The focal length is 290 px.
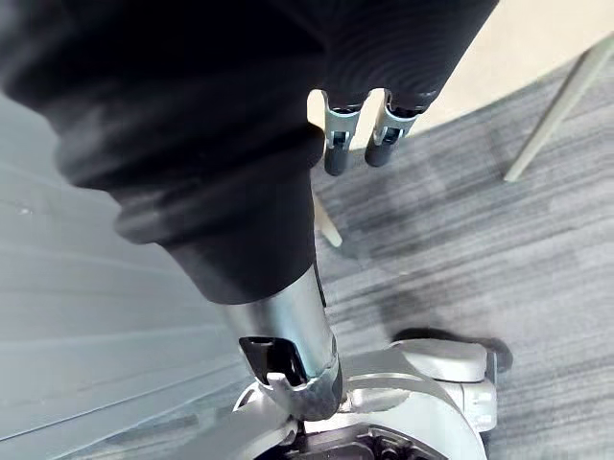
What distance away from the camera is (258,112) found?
0.06m

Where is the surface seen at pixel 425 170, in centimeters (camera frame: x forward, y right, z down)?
(59.3, 26.0, -14.7)

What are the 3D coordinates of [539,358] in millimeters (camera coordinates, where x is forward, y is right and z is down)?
(505, 425, 208)

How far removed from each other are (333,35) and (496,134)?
2.080ft

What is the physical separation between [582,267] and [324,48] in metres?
0.66

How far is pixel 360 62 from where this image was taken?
0.08 m

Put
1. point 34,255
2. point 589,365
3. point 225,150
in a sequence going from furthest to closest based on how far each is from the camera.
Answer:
1. point 589,365
2. point 34,255
3. point 225,150

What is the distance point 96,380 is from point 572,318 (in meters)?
0.69

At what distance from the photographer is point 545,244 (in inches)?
20.30

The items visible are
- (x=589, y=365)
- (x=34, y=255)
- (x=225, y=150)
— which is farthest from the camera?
(x=589, y=365)

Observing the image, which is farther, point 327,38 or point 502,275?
point 502,275

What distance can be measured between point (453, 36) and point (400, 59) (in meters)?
0.01

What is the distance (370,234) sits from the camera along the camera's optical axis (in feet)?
2.01

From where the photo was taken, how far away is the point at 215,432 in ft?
0.62

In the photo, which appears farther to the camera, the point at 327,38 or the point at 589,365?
the point at 589,365

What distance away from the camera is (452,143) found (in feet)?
1.91

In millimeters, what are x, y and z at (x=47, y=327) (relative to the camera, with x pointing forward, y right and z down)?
(232, -204, 70)

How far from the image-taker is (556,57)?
0.18 metres

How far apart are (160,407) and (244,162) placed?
0.33m

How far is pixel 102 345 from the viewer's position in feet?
0.88

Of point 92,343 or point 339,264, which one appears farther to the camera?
point 339,264

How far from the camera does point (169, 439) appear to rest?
71.5cm

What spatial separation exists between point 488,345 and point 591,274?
0.21 m
